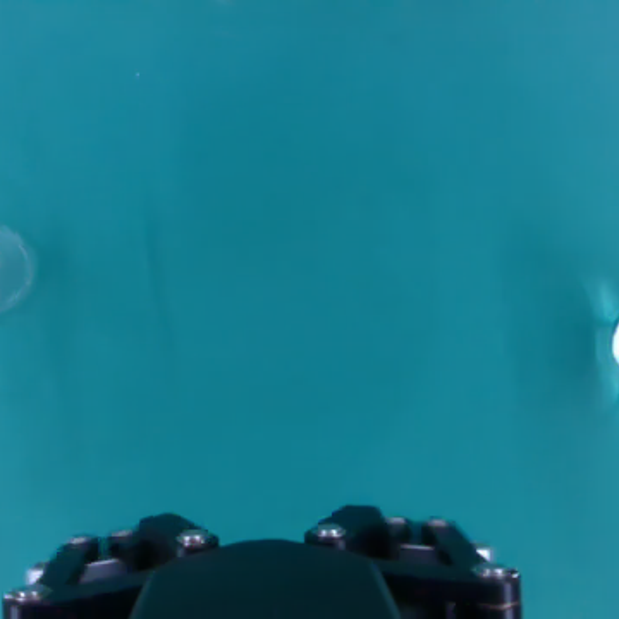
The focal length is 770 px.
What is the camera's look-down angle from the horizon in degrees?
88 deg

